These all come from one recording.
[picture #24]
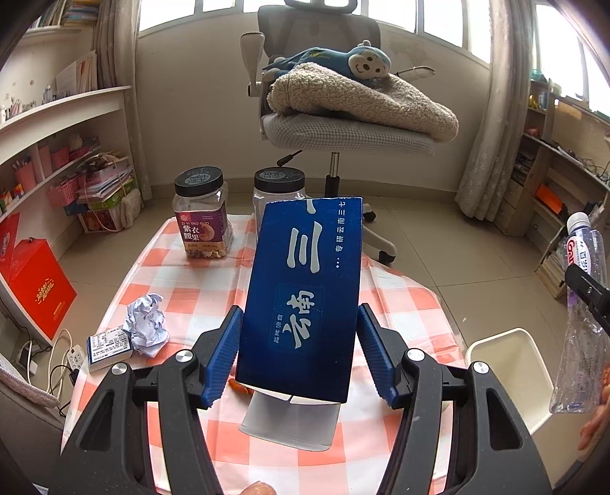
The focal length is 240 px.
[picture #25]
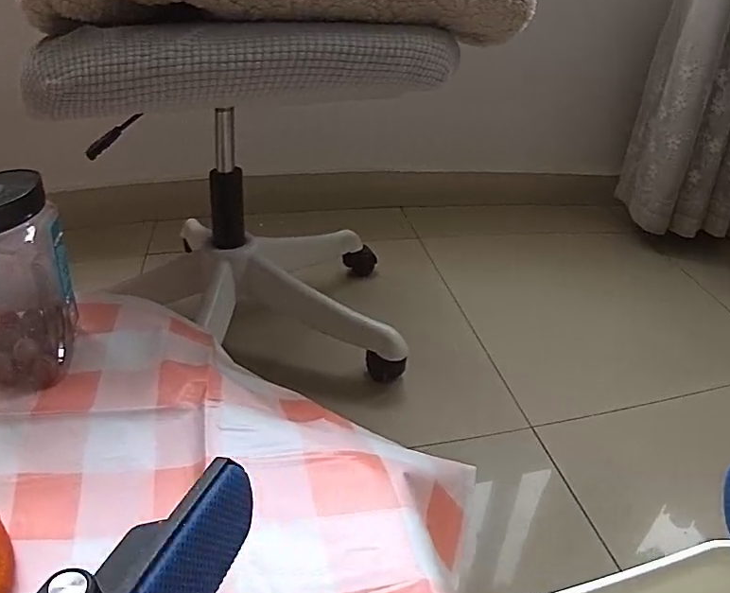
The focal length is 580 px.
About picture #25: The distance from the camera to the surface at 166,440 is 39.7cm.
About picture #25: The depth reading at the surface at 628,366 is 90.6cm.
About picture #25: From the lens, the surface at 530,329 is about 99.4cm away.
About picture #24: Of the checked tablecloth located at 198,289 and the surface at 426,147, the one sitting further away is the surface at 426,147.
